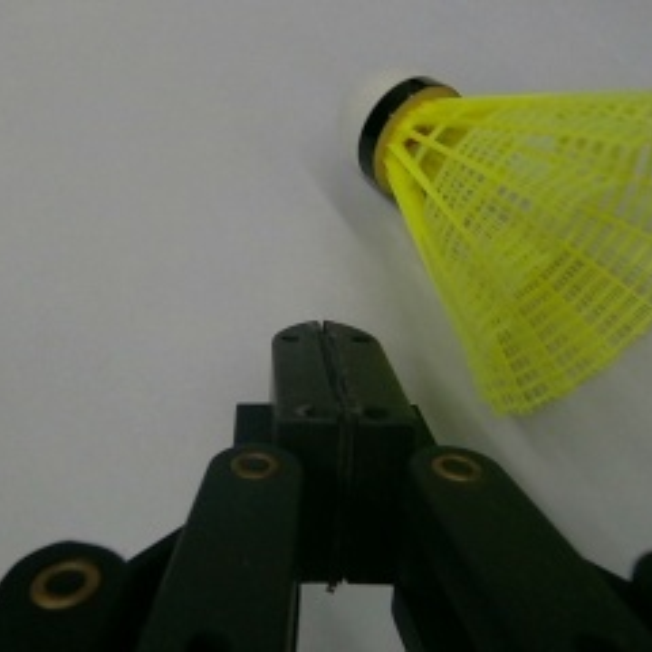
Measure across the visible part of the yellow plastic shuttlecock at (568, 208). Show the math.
Actual size: about 5.9 cm
Edges: (564, 394), (571, 92)
Apparent size = sqrt((571 - 564)^2 + (394 - 92)^2) = 302 px
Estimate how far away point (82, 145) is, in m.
0.169
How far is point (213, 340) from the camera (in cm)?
13.8
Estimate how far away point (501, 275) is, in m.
0.094
